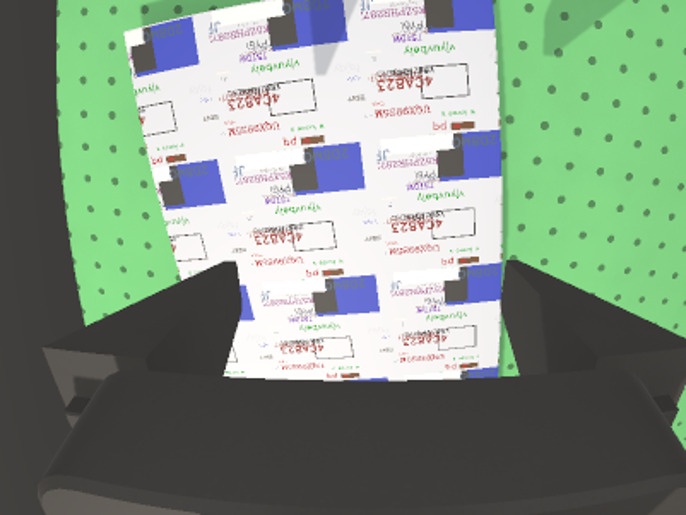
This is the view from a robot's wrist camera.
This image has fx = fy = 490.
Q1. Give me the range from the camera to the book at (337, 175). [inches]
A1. 8.8

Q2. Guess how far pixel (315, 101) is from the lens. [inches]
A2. 8.2

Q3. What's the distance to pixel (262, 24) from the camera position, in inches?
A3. 7.6

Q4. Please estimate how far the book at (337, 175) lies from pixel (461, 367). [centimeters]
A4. 13.0

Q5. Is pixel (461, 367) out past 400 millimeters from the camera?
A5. No.

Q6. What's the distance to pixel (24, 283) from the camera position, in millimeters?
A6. 685

